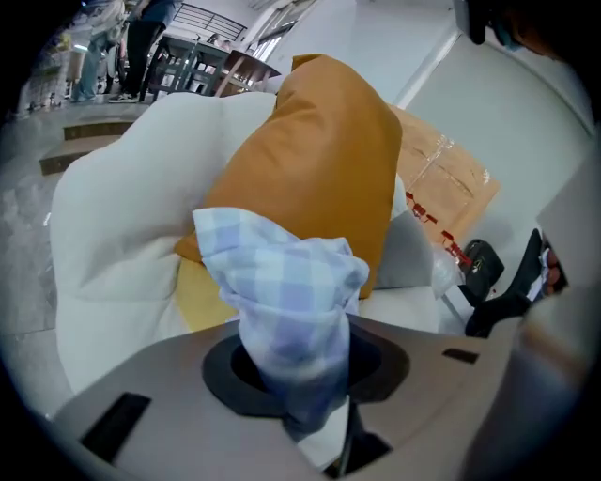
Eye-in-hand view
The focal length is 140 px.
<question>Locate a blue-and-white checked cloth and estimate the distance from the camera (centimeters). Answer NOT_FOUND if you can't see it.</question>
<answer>(281, 292), 6.6 cm</answer>
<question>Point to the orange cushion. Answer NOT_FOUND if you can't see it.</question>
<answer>(330, 161)</answer>
